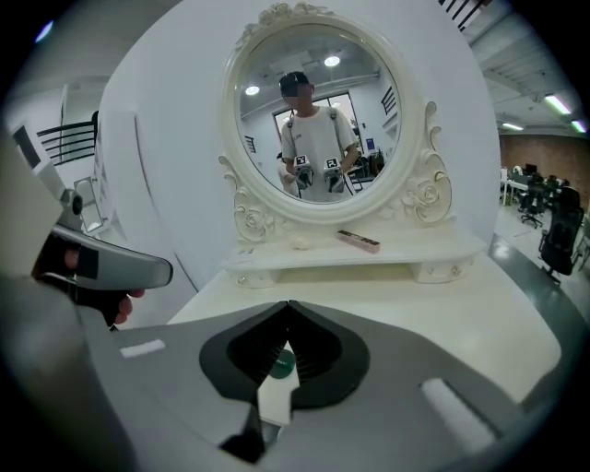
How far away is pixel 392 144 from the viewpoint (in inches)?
10.68

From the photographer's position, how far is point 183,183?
1.739 ft

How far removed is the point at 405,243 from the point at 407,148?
224mm

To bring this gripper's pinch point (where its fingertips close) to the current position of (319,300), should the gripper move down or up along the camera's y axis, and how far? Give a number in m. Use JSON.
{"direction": "down", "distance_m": 0.109}

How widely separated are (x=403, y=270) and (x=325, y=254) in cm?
22.4

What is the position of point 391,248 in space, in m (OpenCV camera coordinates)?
(0.225, 0.035, 0.276)

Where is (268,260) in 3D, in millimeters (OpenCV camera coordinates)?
(-63, 74, 369)

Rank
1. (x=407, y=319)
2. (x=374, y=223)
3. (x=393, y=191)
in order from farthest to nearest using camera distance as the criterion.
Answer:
1. (x=374, y=223)
2. (x=393, y=191)
3. (x=407, y=319)

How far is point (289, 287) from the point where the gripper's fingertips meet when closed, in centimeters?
29.5

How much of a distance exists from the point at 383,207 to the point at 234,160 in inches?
17.34

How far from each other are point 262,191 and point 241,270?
0.772ft

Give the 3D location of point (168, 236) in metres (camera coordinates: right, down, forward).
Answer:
(-0.850, 0.024, 0.771)

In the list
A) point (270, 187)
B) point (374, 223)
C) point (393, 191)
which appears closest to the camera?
point (393, 191)

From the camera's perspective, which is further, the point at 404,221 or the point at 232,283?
the point at 232,283

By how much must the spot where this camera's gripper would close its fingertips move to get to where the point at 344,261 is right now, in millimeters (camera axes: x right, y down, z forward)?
(122, 9, 186)

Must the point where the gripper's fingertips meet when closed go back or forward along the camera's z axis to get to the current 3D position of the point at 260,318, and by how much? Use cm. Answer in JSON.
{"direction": "back", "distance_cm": 2.8}

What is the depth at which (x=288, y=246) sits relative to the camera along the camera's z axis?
415 millimetres

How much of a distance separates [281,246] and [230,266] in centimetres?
16.5

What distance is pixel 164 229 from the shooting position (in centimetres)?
74.9

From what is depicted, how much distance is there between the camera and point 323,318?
76 mm

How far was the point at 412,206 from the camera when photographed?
0.941 ft

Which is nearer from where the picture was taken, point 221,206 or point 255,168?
point 255,168

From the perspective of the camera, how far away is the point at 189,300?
0.846 m

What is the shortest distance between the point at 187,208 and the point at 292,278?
0.605 m

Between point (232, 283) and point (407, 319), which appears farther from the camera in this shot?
point (232, 283)

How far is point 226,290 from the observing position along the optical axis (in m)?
0.424

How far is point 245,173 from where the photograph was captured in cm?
38.1
